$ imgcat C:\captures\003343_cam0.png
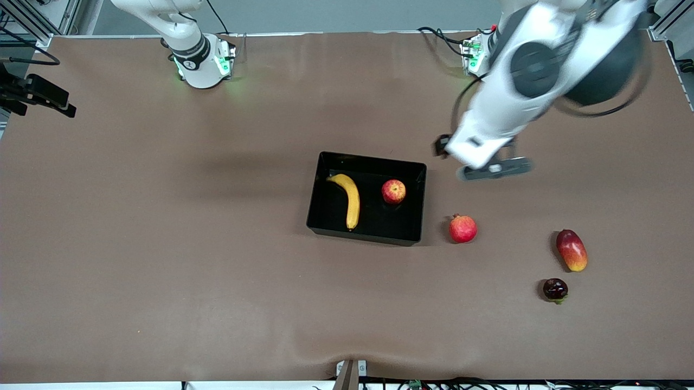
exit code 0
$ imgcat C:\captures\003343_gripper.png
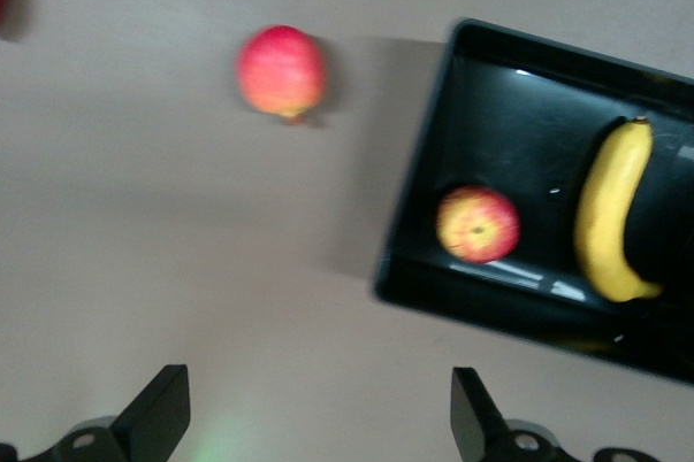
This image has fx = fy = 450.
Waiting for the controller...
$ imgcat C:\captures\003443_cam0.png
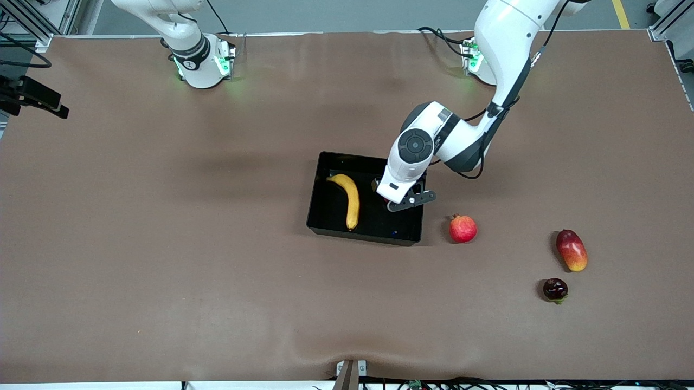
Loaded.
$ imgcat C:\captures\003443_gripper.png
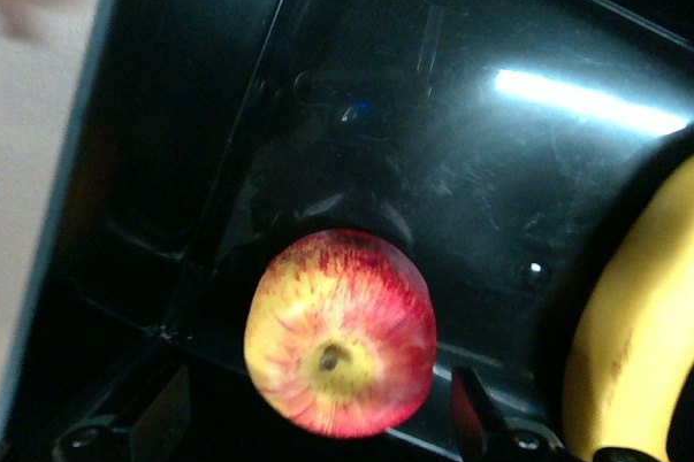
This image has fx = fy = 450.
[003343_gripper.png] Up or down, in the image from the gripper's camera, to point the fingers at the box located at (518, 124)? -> up
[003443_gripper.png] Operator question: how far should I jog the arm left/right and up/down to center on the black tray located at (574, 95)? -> right 104 mm, then up 112 mm
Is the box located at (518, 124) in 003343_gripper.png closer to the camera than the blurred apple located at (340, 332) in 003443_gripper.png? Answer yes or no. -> no
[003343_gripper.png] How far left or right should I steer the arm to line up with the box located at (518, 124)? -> right 178 mm
